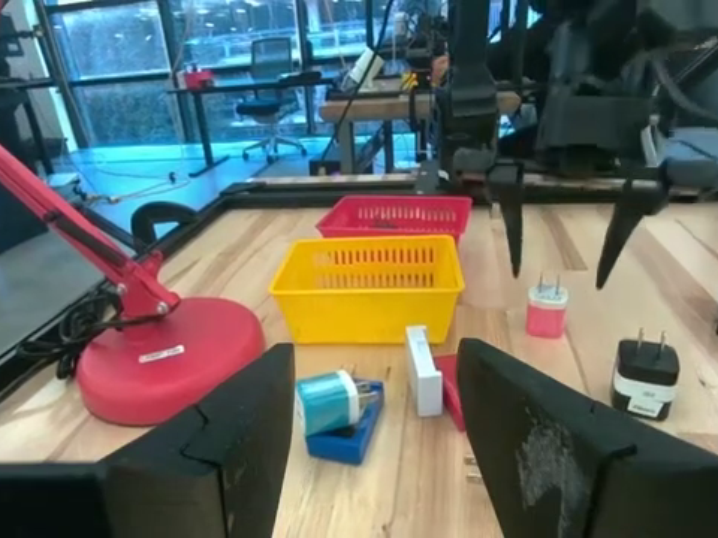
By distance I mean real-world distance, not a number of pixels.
**dist point (361, 331) to point (633, 26)? Reply in plain English.**
They're about 27.9 cm apart.

**I need the actual distance from point (201, 39) to point (186, 127), not the on-screen one. Reply in plain English.**
I'd say 85.7 cm.

**What's the depth of point (301, 147) in this frame? Reply in plain English.**
It's 467.4 cm away.

